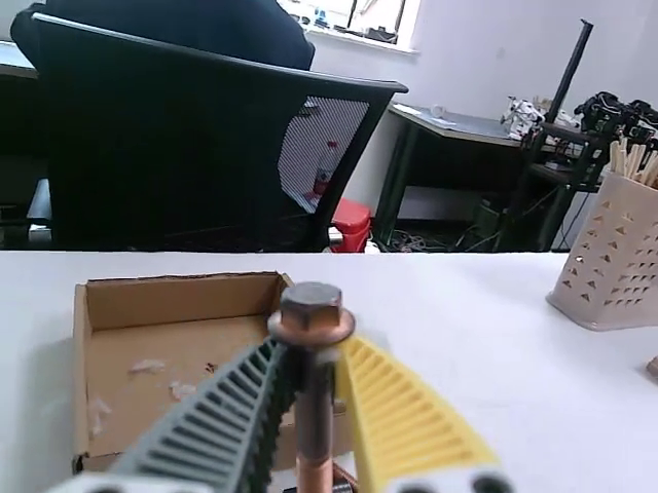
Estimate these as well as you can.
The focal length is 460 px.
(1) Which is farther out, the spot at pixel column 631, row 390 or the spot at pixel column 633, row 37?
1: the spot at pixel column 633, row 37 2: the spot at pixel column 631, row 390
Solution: 1
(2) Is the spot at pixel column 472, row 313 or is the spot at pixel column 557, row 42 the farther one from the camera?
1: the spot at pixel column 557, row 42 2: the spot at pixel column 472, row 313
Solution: 1
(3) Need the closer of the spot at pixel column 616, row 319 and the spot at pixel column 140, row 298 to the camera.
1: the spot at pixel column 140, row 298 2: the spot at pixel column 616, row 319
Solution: 1
